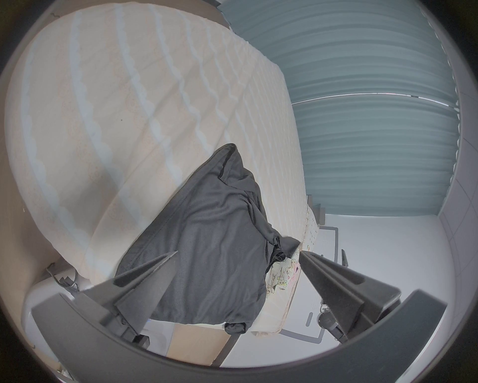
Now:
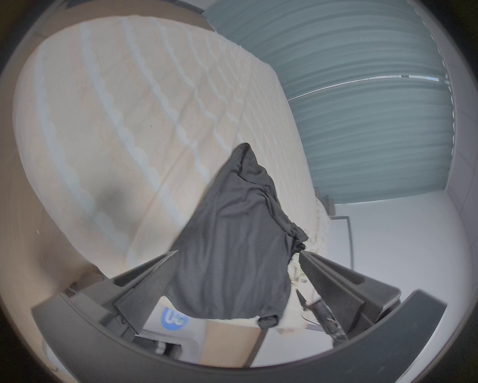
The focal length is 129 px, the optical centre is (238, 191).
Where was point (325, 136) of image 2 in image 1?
[325, 145]
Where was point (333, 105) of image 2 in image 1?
[338, 116]
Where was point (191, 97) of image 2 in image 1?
[174, 89]
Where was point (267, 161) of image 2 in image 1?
[256, 164]
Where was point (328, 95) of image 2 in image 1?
[334, 105]
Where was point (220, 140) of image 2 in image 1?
[200, 138]
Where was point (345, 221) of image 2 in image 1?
[333, 232]
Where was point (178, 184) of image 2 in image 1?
[143, 184]
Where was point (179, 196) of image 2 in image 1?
[143, 197]
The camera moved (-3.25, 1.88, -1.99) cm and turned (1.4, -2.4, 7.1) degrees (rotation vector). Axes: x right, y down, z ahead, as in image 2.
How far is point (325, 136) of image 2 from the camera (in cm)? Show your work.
Same point in image 1: (325, 145)
Lens distortion: too large to triangulate
Estimated depth ≈ 131.6 cm
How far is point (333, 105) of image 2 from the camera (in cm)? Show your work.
Same point in image 1: (338, 116)
Lens distortion: too large to triangulate
Estimated depth ≈ 104.8 cm
